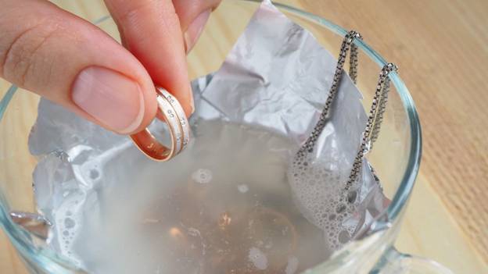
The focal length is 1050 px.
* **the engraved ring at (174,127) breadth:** 0.02 m
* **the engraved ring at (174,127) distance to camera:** 0.30 m
